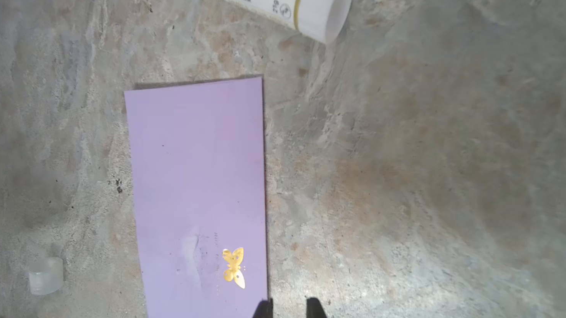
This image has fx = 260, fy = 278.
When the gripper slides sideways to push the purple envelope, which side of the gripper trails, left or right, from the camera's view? right
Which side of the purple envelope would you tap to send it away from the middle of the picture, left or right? right
